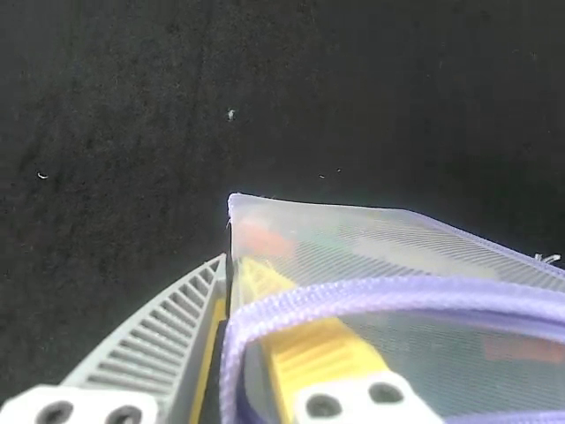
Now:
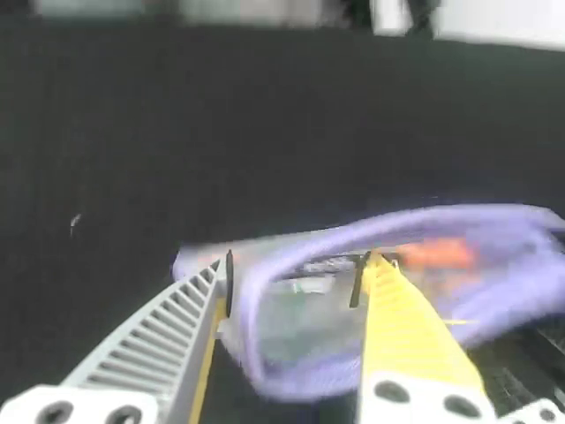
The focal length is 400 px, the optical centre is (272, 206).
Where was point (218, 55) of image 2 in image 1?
out of view
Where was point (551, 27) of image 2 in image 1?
out of view
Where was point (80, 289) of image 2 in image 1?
[244, 154]
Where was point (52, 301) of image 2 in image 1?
[214, 161]
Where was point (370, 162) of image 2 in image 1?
out of view
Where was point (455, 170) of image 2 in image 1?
out of view
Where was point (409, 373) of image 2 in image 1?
on the gripper
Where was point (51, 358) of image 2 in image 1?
[209, 220]
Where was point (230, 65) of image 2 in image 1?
out of view
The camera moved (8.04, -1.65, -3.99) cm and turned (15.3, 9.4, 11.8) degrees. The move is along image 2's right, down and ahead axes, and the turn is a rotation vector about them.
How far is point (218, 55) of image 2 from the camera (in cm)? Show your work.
Match in image 1: out of view, so can't triangulate
Depth by eye ~ 38.2 cm
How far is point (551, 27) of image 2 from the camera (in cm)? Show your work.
Match in image 1: out of view, so can't triangulate
Depth by eye ~ 60.2 cm
